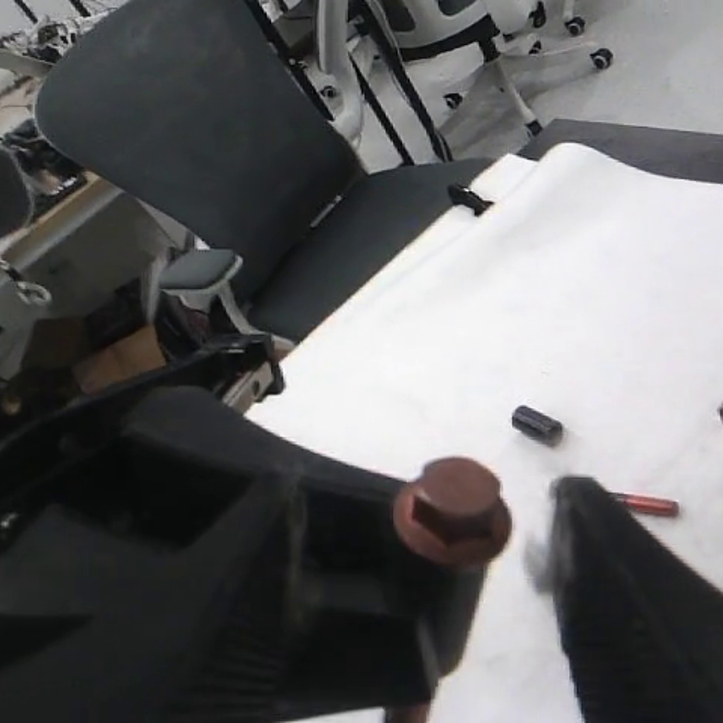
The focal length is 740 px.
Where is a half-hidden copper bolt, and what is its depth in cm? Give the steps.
Pixel: (452, 518)
Edge pixels: (419, 479), (496, 556)
Span in pixels = √((496 − 419)² + (556 − 479)²) = 109 px
Physical span ≈ 1.8 cm
Depth = focal length × physical span / span in pixels = 740 × 1.8 / 109 = 12.2 cm
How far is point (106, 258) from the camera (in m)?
2.110
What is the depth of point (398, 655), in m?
0.126
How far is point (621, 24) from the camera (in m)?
2.694
